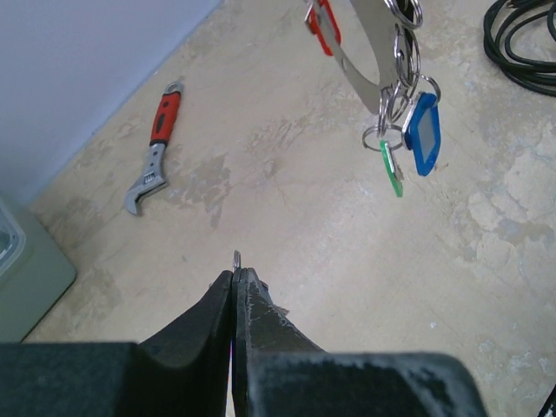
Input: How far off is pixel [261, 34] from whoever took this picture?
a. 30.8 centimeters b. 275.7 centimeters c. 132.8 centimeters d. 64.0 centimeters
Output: d
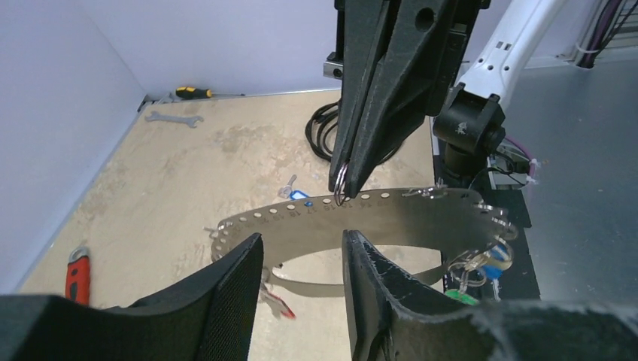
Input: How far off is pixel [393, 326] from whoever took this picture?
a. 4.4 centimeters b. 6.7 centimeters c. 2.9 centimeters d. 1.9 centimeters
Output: b
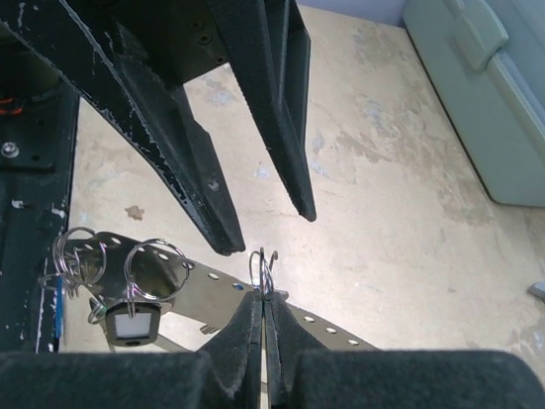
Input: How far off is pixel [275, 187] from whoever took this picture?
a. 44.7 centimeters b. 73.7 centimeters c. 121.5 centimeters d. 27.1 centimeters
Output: a
